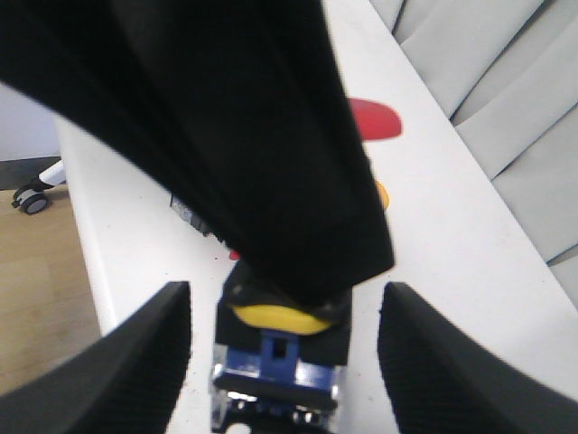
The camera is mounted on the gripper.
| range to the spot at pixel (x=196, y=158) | 0.065 m |
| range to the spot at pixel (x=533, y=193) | 0.517 m |
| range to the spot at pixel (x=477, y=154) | 0.562 m |
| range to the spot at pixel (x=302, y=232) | 0.079 m |
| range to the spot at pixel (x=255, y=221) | 0.075 m |
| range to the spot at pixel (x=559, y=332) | 0.470 m |
